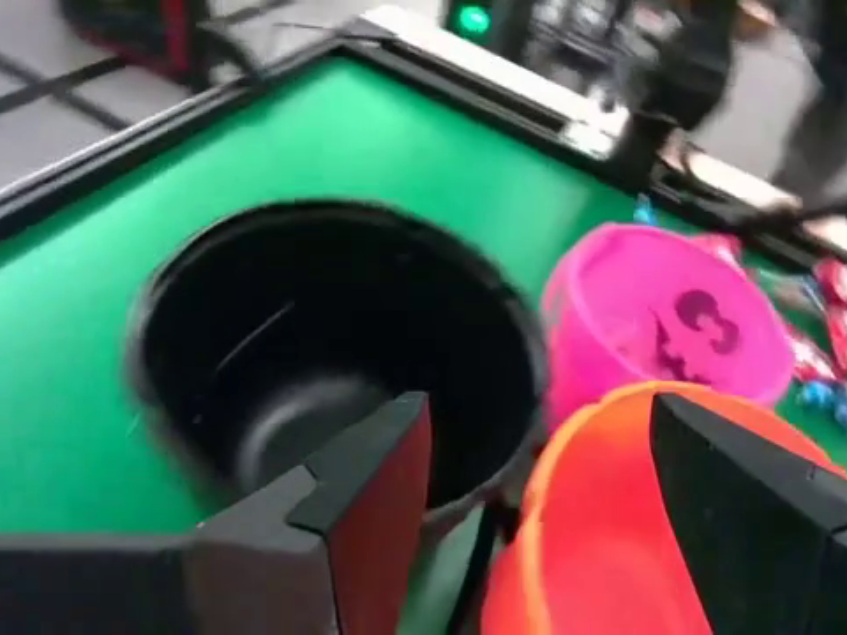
the black bucket at x=325, y=307 along-axis distance ahead of gripper	221 millimetres.
required lateral move for the black bucket at x=325, y=307	Left.
the orange bucket at x=588, y=579 depth	320 millimetres.
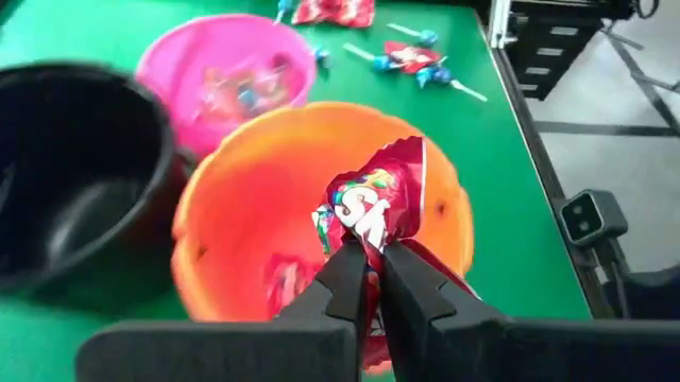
the red packet at x=417, y=57 along-axis distance ahead of gripper	423 millimetres.
required lateral move for the orange bucket at x=253, y=192	Left.
the orange bucket at x=253, y=192 depth	271 millimetres.
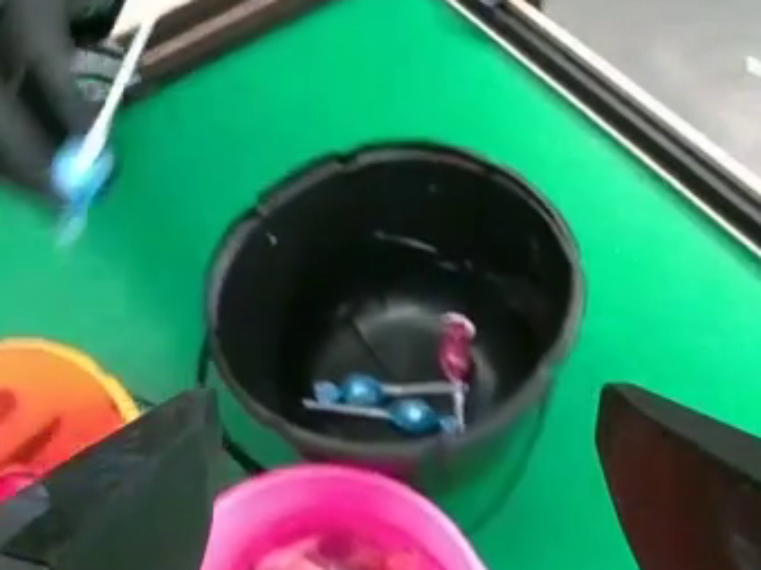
the black bucket at x=400, y=234 along-axis distance ahead of gripper	329 millimetres.
required lateral move for the round pink bucket at x=306, y=501	Left.
the round pink bucket at x=306, y=501 depth	329 millimetres.
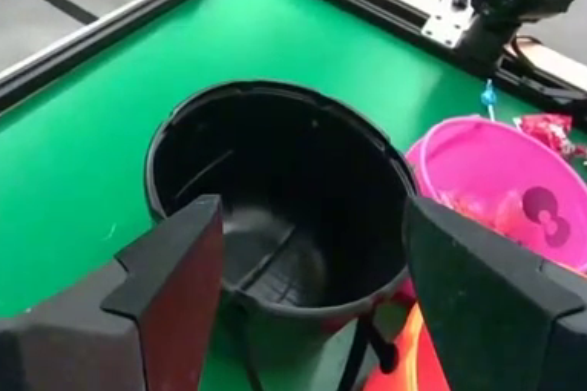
the pink bucket at x=483, y=166 along-axis distance ahead of gripper	333 millimetres.
required lateral move for the black bucket at x=262, y=144	Left.
the black bucket at x=262, y=144 depth	395 millimetres.
